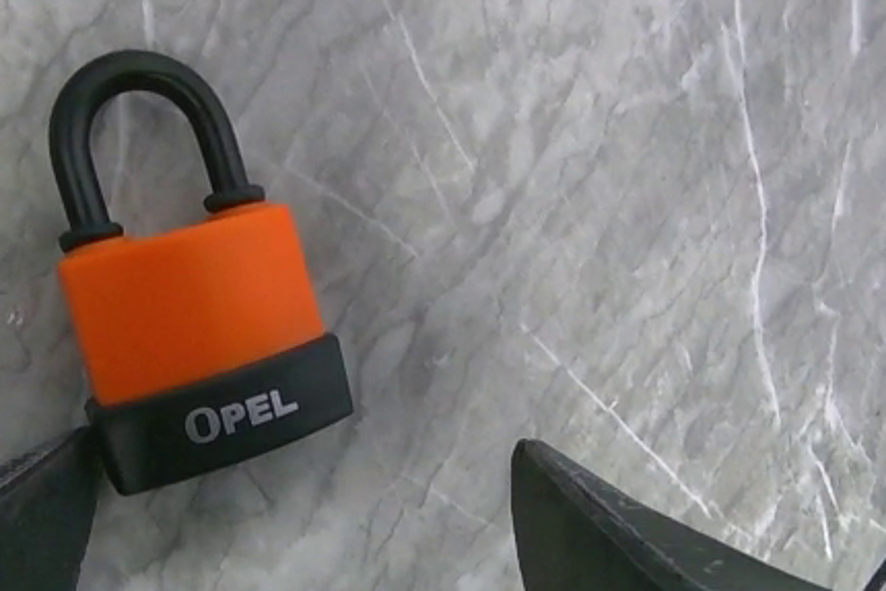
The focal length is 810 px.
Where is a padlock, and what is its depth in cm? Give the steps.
Position in the image: (211, 357)
Endpoints: (109, 54), (239, 460)
Size in pixels = √((239 − 109)² + (460 − 54)²) = 426 px
Real size ≈ 7.3 cm
Distance from the camera = focal length × real size ÷ size in pixels = 810 × 7.3 ÷ 426 = 13.9 cm
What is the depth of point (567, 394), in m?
0.198
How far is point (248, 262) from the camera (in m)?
0.139
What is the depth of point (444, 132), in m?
0.173
